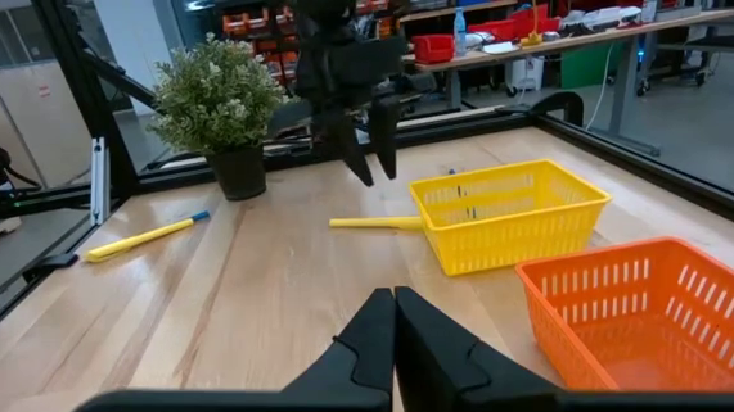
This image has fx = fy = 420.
If you push the orange basket at column 644, row 312 toward the centre of the photo, on which side of it are you, left or right? Answer: right
Where should a text box go to avoid covering the yellow basket at column 481, row 235, left or right? Answer: left
